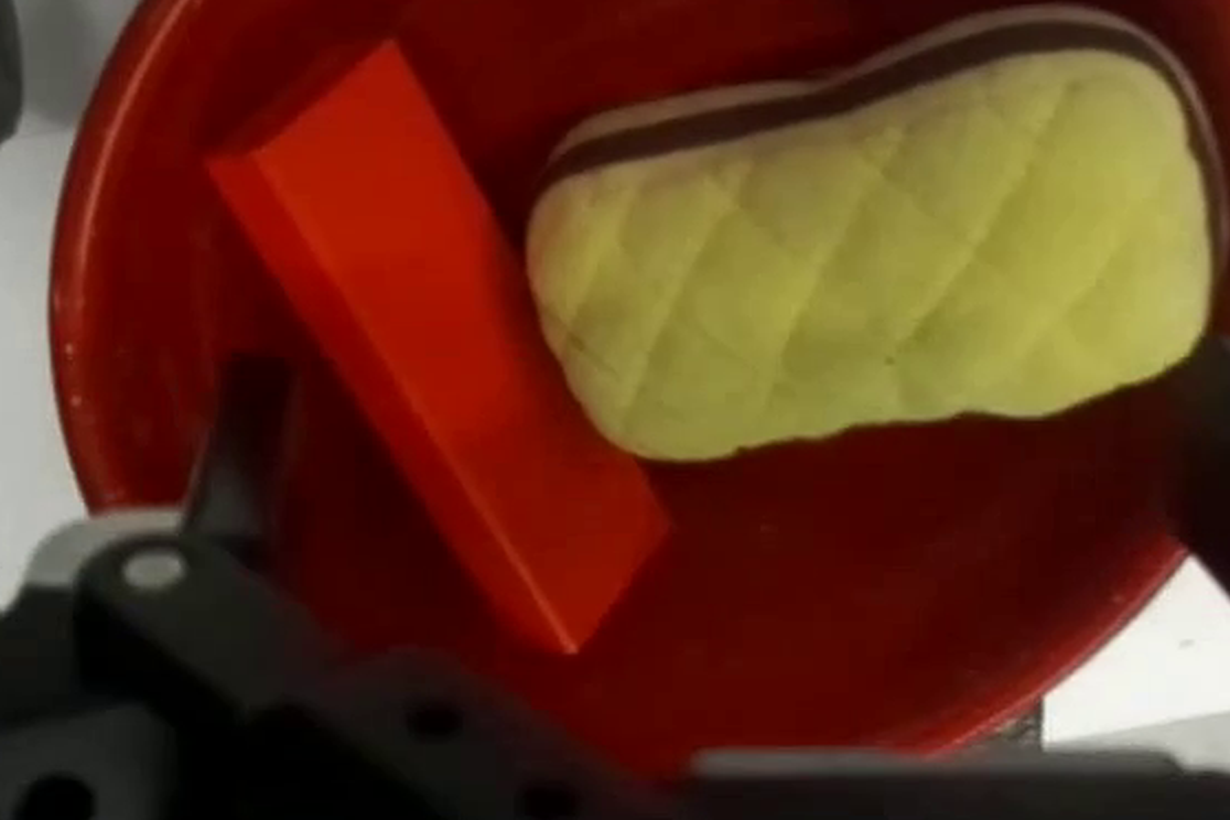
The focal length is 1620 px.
<question>When the orange block located at (347, 181) is pulled away from the yellow plushy, which side of the orange block located at (347, 181) goes first, right or left?</question>
<answer>left</answer>
<question>If the image were rotated 180 degrees, which side of the orange block located at (347, 181) would the yellow plushy be on, left or right?</question>
<answer>left</answer>
